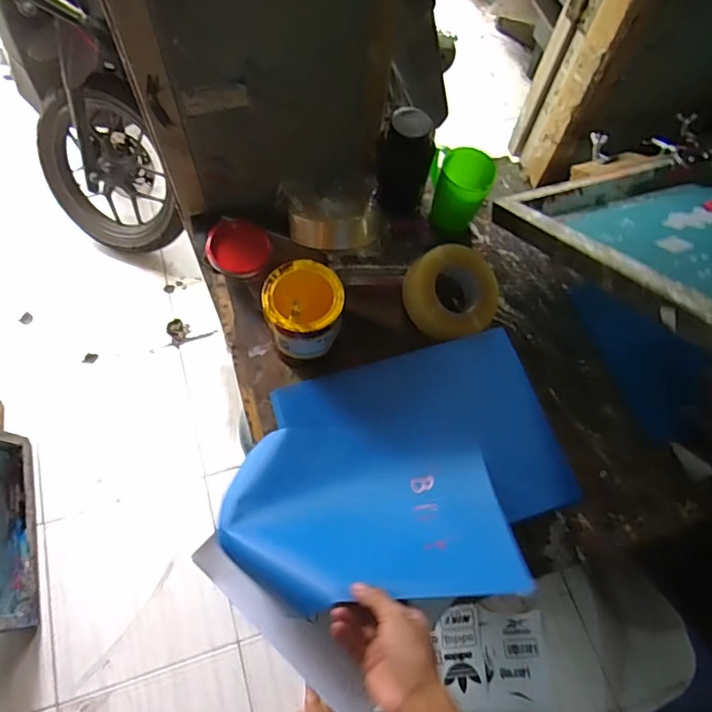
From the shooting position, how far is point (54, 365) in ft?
4.84

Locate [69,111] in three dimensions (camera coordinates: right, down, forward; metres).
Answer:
(-0.750, -0.641, 1.380)

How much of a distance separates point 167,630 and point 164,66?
3.818 ft

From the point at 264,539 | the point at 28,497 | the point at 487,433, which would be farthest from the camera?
the point at 28,497

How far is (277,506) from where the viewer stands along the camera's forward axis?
675 mm

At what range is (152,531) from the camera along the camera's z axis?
1305mm

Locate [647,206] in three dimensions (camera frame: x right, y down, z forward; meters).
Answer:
(0.481, -0.246, 0.870)

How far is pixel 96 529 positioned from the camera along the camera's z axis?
1296 millimetres

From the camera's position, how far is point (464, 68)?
213.2cm

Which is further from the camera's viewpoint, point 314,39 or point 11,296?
point 11,296

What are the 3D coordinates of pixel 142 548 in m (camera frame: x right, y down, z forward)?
(-0.522, 0.472, 1.292)

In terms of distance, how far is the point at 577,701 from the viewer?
47.95 inches

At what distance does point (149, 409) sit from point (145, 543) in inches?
13.82

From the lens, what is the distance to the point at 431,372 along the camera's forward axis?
76.8 centimetres

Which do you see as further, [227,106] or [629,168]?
[629,168]

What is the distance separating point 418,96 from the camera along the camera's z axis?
1.39m

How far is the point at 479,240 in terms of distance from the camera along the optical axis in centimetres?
94.2

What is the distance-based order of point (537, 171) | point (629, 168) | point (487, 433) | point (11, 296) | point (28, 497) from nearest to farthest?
point (487, 433)
point (629, 168)
point (537, 171)
point (28, 497)
point (11, 296)

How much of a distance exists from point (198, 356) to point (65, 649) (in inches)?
29.93

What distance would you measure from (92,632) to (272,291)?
0.99 meters

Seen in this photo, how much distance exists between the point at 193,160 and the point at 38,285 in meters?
1.08

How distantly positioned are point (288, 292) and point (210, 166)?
0.910 feet

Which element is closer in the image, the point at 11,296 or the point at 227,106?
the point at 227,106
